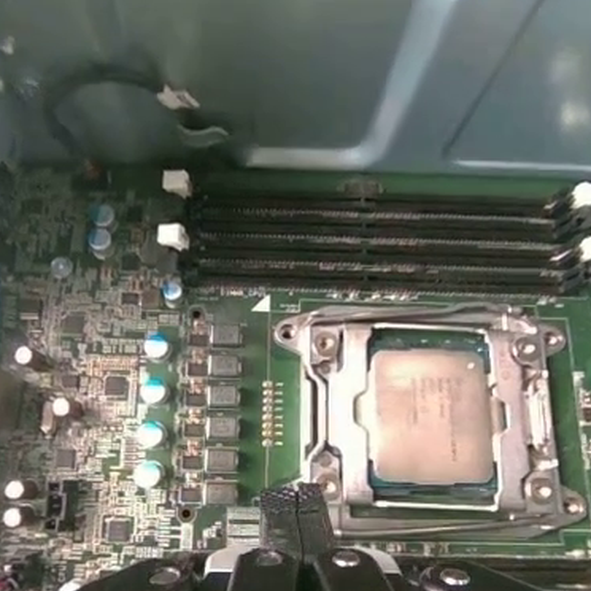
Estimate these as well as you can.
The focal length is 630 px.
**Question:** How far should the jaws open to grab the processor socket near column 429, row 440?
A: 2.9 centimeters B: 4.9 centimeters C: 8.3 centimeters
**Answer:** C

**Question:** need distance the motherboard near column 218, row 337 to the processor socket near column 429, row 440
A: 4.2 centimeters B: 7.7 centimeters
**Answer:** B

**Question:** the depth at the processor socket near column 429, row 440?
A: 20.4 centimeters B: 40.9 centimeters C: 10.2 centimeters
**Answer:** A

